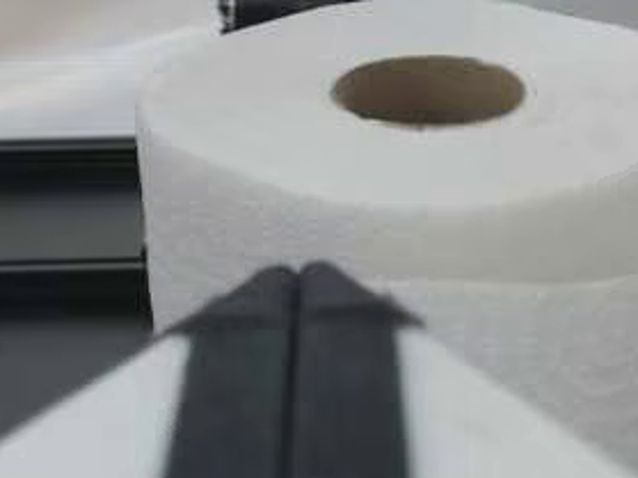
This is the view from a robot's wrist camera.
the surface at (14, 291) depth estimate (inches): 32.5
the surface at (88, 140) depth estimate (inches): 39.7
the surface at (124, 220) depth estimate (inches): 36.4
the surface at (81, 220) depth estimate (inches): 36.4
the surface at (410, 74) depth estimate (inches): 14.1
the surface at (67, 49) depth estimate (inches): 42.6
